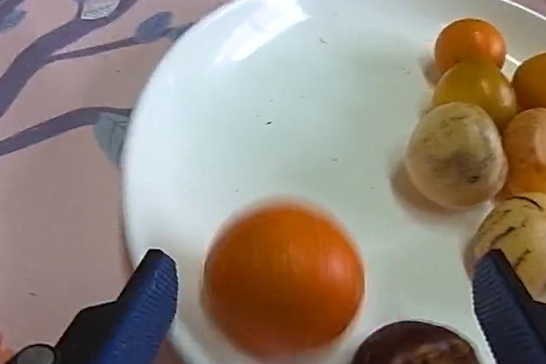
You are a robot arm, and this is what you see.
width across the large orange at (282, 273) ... 4 cm.
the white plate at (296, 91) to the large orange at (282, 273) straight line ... 12 cm.
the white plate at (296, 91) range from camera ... 23 cm.
